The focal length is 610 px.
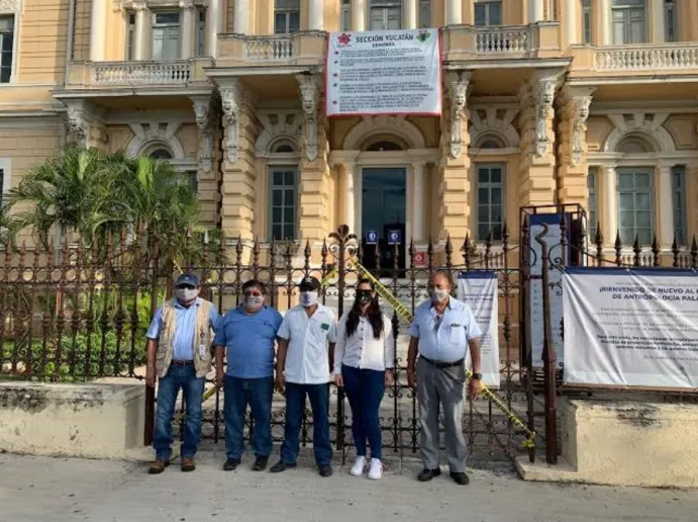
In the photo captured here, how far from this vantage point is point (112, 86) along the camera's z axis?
677 inches

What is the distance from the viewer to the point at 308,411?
7.03 metres

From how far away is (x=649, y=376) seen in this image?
5512mm

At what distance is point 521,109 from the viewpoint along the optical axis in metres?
16.4

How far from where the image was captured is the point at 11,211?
723 inches

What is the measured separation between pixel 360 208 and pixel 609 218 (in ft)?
22.4

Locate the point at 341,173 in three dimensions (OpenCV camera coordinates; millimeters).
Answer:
(-201, -2490, 17484)

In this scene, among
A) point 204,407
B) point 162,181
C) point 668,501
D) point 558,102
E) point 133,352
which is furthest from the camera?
point 558,102

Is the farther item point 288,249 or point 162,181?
point 162,181

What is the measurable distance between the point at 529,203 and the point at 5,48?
54.6ft

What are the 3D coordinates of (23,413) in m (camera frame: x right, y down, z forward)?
(-3.28, 1.53, 6.19)

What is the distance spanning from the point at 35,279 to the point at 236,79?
10.3 meters

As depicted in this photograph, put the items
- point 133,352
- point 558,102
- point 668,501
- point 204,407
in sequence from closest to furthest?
1. point 668,501
2. point 133,352
3. point 204,407
4. point 558,102

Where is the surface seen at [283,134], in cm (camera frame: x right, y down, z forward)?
(-188, -363, 1755)

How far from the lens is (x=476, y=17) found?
1731 centimetres

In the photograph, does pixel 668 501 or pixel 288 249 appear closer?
pixel 668 501

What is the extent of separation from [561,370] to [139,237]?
5.95m

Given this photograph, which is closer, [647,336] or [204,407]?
[647,336]

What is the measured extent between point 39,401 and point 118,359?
0.83 m

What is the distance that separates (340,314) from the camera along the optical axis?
6.17m

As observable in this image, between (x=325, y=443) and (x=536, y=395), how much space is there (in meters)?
5.28

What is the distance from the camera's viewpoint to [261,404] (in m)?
5.61

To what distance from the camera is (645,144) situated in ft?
55.2
